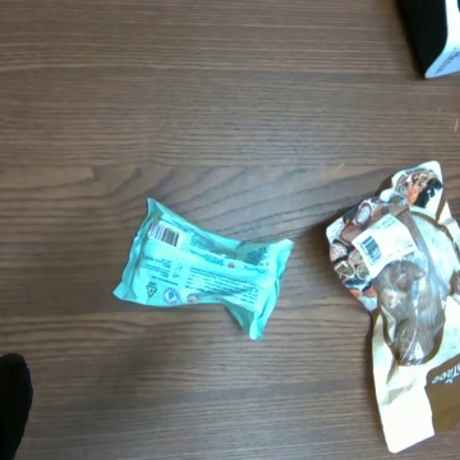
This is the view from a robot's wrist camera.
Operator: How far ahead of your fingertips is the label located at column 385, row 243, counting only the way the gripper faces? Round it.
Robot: ~24 centimetres
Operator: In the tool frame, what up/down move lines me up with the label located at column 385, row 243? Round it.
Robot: 9 centimetres down
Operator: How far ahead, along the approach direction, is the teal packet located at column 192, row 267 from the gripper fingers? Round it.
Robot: ~21 centimetres
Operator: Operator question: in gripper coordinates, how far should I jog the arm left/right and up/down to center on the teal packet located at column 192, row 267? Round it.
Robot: 4 centimetres left; 10 centimetres down
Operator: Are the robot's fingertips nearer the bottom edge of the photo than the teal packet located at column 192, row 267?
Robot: yes
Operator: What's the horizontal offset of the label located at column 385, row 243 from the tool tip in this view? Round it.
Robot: 12 centimetres right
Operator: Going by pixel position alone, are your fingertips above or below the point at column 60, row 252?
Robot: below
